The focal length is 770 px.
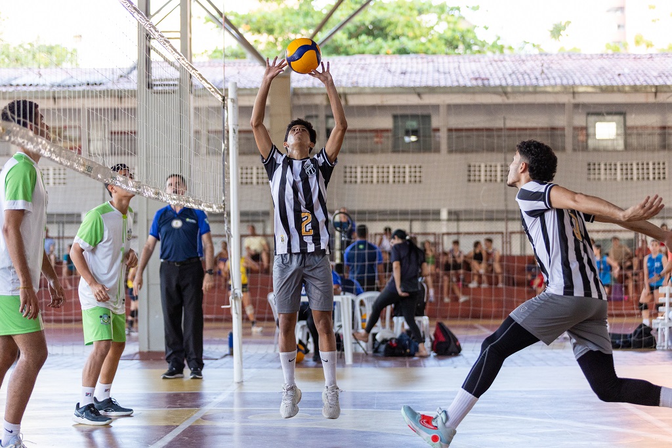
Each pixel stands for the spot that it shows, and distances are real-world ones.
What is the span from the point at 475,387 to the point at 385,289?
22.5ft

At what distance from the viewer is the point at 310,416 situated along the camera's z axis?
20.2 ft

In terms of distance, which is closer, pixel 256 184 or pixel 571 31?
pixel 256 184

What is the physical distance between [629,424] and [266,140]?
340 centimetres

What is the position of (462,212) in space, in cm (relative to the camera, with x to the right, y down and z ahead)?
(402, -37, 2464)

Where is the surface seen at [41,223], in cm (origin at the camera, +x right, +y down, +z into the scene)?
(-177, -1, 467)

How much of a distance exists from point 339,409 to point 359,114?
17758mm

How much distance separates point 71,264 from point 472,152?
1261cm

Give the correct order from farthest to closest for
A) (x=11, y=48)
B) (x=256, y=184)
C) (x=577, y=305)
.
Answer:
(x=256, y=184) → (x=11, y=48) → (x=577, y=305)

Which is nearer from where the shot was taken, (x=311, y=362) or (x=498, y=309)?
(x=311, y=362)

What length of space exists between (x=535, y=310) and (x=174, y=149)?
7388 mm

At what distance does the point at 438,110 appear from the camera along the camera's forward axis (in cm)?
2439

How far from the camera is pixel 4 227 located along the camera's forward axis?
4449mm

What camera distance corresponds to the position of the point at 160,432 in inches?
218

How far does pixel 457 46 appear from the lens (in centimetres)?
3347

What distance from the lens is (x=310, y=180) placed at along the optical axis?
5.64 metres

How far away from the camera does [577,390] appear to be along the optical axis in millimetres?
7438

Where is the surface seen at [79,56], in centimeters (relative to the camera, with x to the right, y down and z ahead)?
(-203, -133, 614)

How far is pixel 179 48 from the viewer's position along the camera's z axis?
36.9 ft

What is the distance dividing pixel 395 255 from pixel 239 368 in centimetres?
375

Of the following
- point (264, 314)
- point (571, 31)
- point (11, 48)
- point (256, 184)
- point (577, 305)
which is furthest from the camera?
point (571, 31)

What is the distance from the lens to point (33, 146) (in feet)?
14.3

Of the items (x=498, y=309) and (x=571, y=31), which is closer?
(x=498, y=309)
